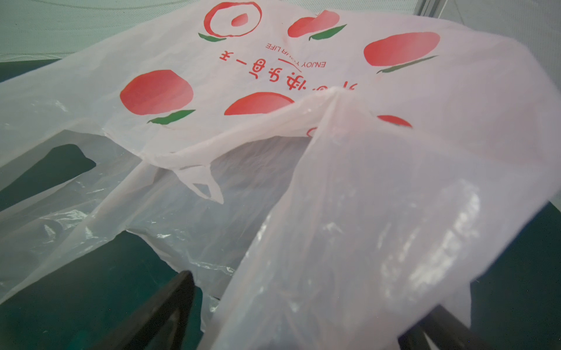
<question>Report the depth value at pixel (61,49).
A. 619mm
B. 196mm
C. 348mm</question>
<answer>C. 348mm</answer>
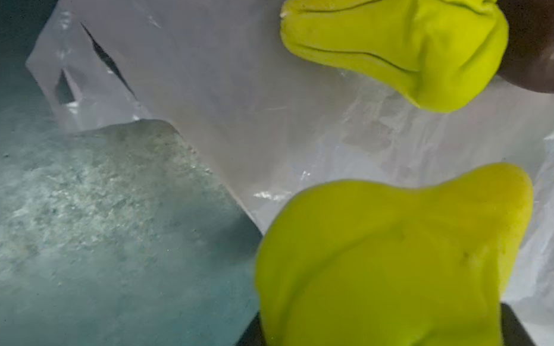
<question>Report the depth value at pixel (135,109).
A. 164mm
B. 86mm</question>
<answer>A. 164mm</answer>
